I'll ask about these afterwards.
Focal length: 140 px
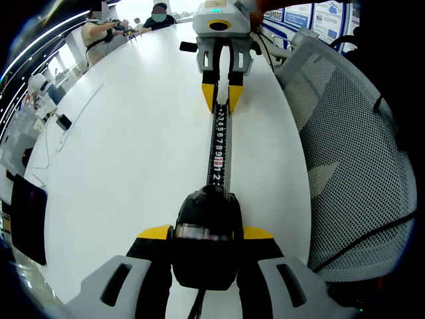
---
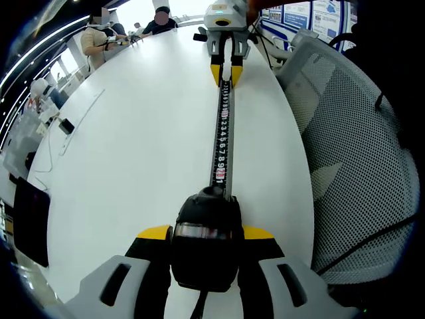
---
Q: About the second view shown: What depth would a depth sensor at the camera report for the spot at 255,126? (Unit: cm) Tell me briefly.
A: Depth: 21.8 cm.
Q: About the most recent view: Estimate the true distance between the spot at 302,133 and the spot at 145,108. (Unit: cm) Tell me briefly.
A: approx 33.1 cm
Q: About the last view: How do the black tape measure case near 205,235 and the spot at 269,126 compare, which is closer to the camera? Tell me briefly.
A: Looks like the black tape measure case near 205,235.
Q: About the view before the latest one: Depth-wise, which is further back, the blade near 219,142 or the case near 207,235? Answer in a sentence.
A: The more distant is the blade.
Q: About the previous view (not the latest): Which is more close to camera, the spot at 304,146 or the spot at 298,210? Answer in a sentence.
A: The spot at 298,210 is nearer.
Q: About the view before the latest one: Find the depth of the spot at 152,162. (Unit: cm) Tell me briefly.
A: Looks like 19.8 cm.
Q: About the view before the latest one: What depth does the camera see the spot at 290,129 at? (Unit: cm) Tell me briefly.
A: Looks like 21.0 cm.
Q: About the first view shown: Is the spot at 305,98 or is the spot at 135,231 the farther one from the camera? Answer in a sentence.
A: That's the spot at 305,98.
